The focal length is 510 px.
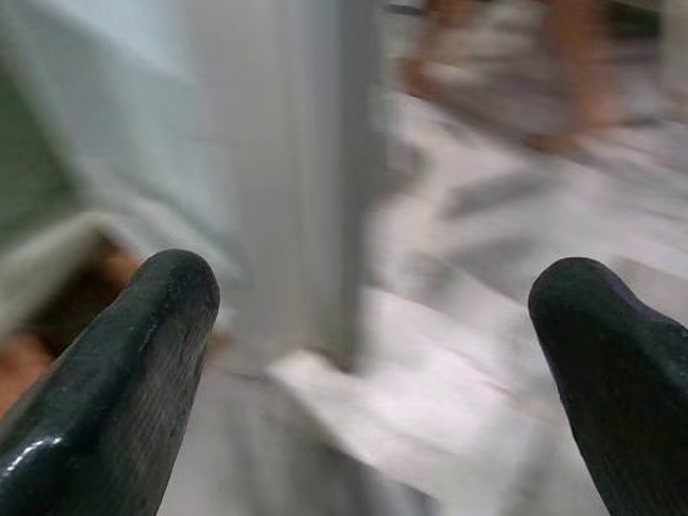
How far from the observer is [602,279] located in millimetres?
90

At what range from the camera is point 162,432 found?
7.6cm

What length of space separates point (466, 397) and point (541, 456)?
14.4cm

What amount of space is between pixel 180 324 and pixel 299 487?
30.75 inches

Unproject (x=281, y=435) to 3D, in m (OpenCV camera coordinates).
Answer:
(-0.102, 0.290, 0.831)

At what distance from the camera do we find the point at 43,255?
32.68 inches

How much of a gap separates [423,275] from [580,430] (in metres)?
0.94

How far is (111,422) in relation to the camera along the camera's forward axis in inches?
2.37

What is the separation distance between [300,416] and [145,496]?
0.81 metres

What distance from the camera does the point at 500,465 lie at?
2.610 feet

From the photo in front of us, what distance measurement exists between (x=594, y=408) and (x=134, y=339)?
7.2cm

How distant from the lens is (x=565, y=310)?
0.298ft

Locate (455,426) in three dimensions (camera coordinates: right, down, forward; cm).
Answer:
(18.1, 27.4, 83.0)

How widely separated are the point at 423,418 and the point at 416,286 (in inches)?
10.54

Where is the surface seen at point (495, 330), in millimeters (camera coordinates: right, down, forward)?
(277, 133, 936)

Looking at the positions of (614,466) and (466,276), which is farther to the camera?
(466,276)

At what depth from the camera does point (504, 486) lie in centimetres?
77.8

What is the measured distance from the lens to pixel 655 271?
1028 mm

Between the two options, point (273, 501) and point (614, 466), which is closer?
point (614, 466)

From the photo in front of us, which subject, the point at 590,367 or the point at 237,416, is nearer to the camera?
the point at 590,367

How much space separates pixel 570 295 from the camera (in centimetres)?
9.0
